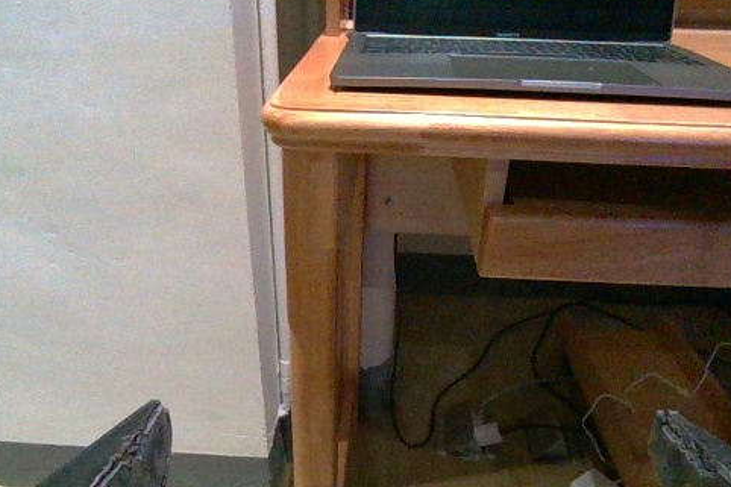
[request] What is the lateral distance, with direction, from the gripper tips to the desk leg near (323,182)?
[reply] 2.9 cm to the left.
[request] How far forward must the end effector still travel before its fingertips draw level with the desk leg near (323,182)?
[reply] 30.2 cm.
